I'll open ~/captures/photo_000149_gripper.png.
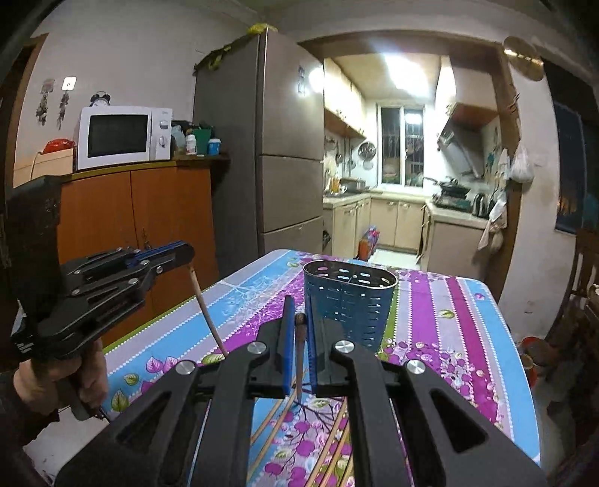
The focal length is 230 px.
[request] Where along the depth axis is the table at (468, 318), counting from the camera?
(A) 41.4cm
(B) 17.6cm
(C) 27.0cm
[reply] A
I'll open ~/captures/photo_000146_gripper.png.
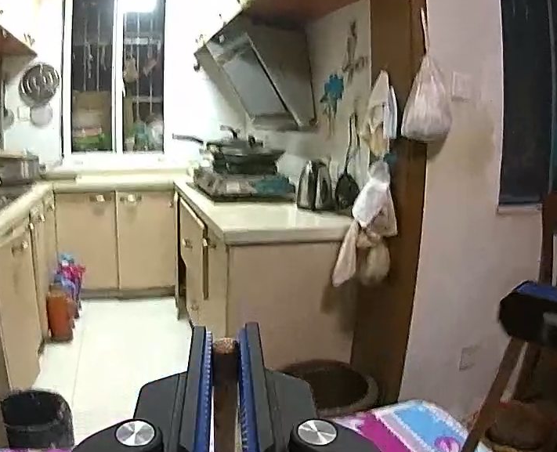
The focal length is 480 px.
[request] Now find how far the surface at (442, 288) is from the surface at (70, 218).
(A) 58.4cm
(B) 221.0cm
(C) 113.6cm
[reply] B
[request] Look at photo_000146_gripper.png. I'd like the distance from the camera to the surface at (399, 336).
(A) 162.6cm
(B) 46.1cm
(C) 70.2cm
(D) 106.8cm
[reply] A
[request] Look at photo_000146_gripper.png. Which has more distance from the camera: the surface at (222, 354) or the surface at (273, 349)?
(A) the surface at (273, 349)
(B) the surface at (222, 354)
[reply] A
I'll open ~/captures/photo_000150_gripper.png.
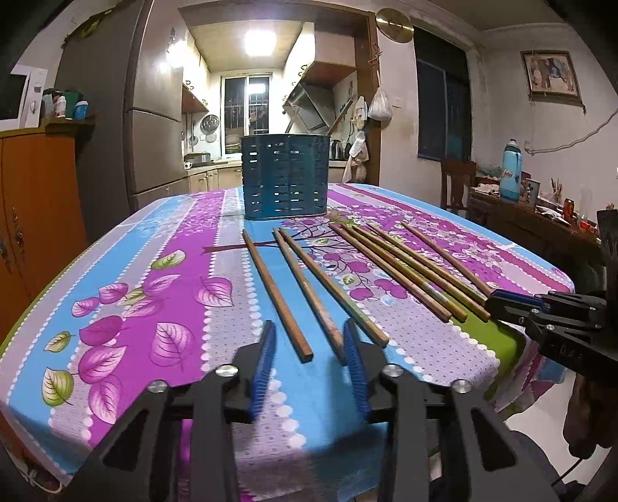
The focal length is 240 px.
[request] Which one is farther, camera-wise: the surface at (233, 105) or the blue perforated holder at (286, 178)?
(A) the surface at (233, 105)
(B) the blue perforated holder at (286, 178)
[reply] A
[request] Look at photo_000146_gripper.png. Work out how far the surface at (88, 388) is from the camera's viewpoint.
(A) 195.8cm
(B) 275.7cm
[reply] A
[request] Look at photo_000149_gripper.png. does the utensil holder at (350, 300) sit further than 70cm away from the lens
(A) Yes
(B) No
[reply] B
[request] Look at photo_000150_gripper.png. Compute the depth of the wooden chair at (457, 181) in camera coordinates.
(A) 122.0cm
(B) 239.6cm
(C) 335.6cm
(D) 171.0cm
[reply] D
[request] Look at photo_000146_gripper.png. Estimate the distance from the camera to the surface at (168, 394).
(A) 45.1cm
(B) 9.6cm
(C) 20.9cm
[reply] B
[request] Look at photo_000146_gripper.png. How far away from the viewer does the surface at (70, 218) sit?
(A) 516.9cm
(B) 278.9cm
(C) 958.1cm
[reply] B
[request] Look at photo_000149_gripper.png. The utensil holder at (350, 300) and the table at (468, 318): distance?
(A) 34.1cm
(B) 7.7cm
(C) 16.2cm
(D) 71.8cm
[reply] A
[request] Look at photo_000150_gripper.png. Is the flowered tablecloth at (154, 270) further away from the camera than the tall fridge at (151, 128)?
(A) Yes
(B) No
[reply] B
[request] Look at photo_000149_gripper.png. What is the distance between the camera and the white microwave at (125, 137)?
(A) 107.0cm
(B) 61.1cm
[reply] B
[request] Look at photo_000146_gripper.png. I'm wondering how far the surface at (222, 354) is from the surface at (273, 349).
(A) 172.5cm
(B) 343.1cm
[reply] A
